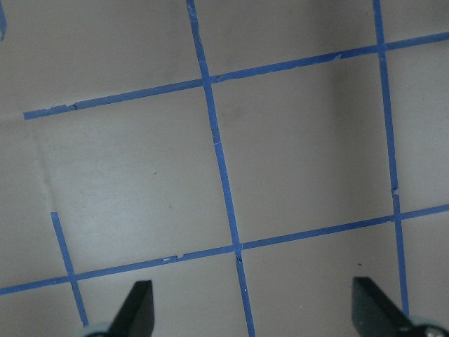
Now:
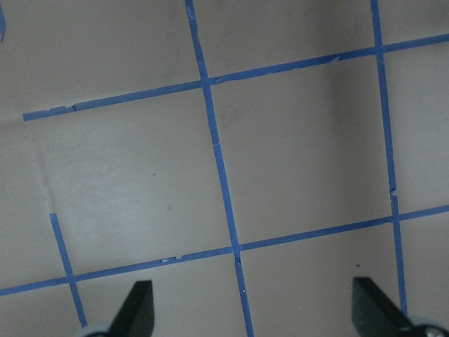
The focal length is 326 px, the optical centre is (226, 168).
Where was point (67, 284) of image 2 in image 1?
[68, 283]
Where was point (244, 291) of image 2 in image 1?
[245, 290]
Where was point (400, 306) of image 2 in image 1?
[401, 306]
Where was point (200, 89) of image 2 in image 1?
[201, 88]
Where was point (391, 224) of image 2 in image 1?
[393, 223]
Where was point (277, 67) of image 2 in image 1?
[278, 65]
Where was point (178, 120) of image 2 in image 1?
[179, 119]
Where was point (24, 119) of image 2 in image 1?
[25, 118]
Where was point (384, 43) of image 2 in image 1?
[386, 41]
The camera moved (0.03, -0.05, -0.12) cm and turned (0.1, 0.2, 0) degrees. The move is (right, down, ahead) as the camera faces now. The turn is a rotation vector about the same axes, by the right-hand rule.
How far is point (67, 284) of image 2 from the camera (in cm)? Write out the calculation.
In image 1: (68, 283)
Lens distortion: small
Corrected for the turn = (68, 283) rotated by (-0.1, -0.2, 0) degrees = (66, 284)
Shift in x = 66 - 67 = -1 px, too small to triangulate
Depth: about 48.2 cm
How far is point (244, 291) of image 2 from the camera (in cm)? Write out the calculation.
In image 1: (245, 290)
Lens distortion: small
Corrected for the turn = (245, 290) rotated by (-0.1, -0.2, 0) degrees = (244, 291)
Shift in x = 244 - 244 = 0 px, too small to triangulate
Depth: about 49.2 cm
